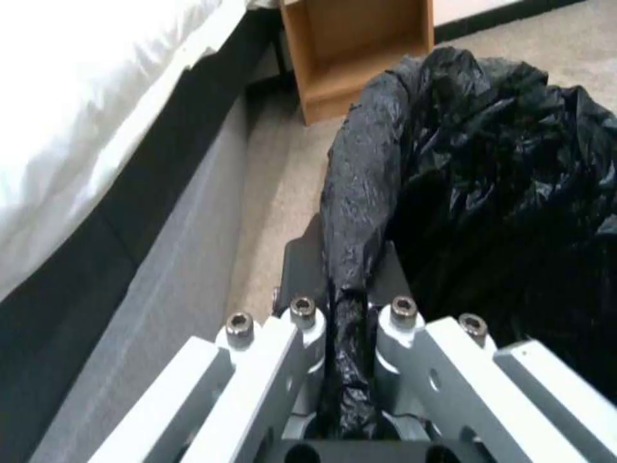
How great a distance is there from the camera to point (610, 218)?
0.572 feet

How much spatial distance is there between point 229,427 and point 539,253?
0.211 m

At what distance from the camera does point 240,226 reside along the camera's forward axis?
762mm

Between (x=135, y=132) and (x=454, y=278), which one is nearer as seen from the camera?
(x=454, y=278)

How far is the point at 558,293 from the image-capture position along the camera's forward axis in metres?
0.201

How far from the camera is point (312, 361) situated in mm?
93

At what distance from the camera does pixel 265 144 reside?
1.005 metres

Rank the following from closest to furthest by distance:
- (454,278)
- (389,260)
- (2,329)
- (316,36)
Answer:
(389,260), (454,278), (2,329), (316,36)

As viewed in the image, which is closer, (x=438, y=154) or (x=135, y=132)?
(x=438, y=154)

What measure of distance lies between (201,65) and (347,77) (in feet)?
1.696

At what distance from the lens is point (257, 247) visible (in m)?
0.699

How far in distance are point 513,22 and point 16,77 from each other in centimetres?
130.3

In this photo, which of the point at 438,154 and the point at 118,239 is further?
the point at 118,239

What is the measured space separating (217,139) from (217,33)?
0.164 metres

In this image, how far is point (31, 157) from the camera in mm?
247

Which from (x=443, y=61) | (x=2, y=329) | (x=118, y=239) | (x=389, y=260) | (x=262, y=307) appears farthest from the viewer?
(x=262, y=307)

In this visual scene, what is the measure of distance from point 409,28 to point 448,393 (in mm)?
1183

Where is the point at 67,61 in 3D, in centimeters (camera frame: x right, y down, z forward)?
(-22.2, -11.7, 28.3)

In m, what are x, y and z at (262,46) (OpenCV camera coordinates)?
(-0.142, -0.423, 0.947)

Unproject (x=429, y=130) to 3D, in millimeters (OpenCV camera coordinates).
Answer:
(62, -40, 162)

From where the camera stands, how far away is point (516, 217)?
0.612ft

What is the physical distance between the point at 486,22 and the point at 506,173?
3.731 ft

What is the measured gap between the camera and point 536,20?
3.300 feet
